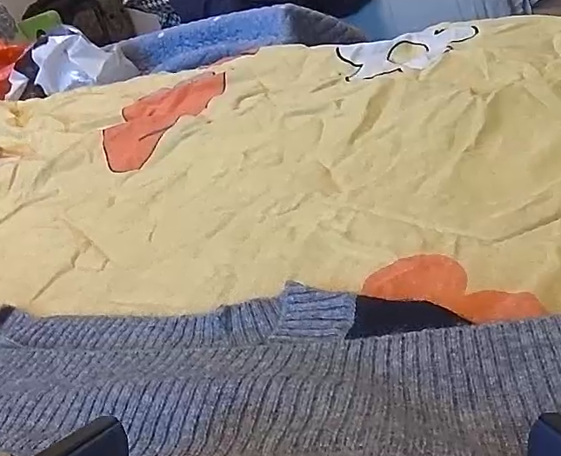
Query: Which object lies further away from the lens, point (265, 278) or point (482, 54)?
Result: point (482, 54)
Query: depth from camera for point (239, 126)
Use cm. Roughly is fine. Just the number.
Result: 39
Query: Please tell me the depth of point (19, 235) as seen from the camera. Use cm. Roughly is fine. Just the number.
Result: 37
